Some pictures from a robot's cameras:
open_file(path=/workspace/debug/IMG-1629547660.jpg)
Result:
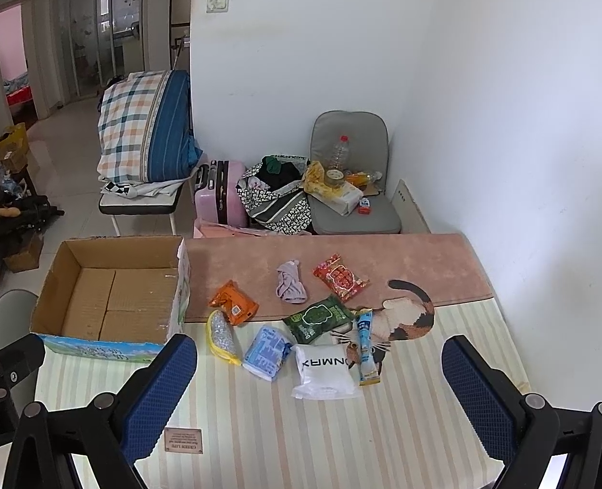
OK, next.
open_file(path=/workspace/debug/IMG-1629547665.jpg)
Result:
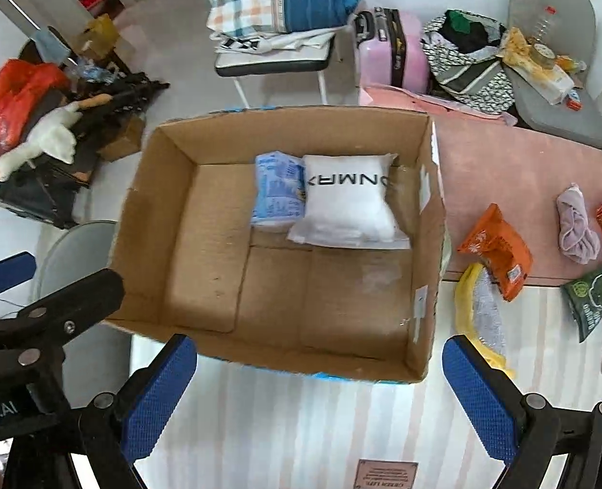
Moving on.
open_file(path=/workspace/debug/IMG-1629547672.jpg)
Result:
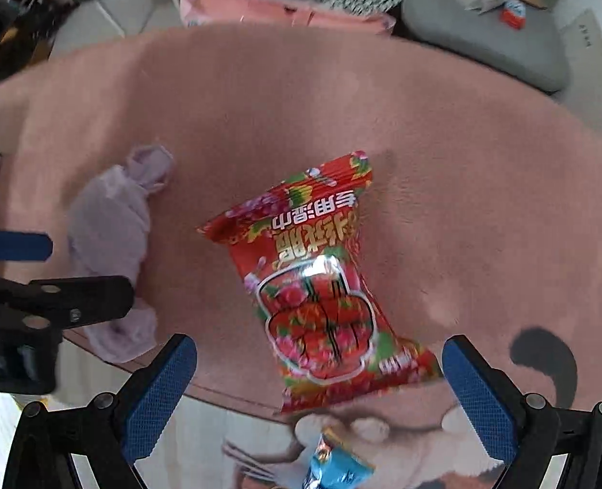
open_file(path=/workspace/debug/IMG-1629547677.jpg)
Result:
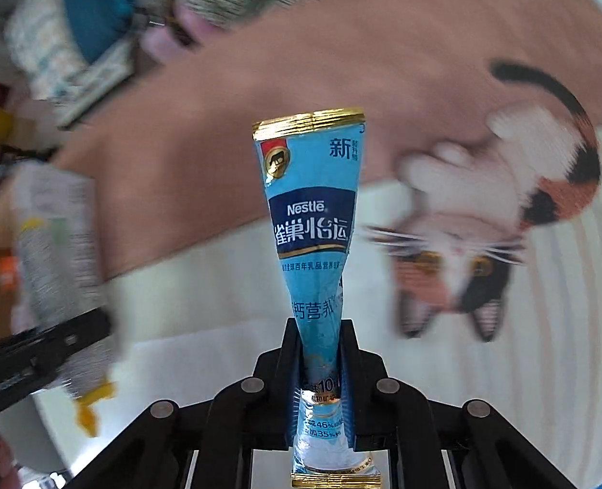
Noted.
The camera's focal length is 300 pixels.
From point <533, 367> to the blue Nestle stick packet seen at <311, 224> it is 232 millimetres.
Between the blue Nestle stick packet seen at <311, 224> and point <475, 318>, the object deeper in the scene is point <475, 318>.
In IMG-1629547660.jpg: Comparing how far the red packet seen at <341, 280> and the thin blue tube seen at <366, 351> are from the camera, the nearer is the thin blue tube.
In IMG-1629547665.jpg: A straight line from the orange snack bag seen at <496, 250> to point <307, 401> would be 279 millimetres long.
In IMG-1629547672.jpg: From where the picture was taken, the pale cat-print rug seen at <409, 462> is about 155 millimetres away.
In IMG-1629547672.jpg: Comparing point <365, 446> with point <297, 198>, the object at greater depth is point <365, 446>.
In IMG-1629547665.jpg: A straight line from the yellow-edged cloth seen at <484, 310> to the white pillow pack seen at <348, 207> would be 185 millimetres long.
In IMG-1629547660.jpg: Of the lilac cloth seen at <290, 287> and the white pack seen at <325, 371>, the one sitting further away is the lilac cloth.
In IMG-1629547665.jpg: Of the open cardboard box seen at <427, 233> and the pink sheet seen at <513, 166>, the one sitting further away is the pink sheet.
